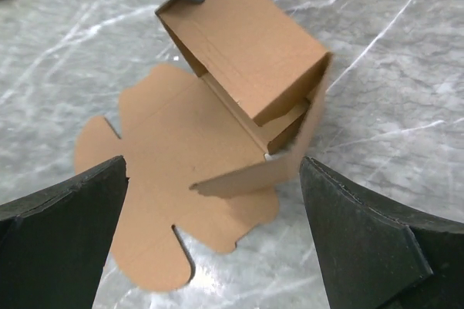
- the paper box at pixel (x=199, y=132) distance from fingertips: 13.7 cm
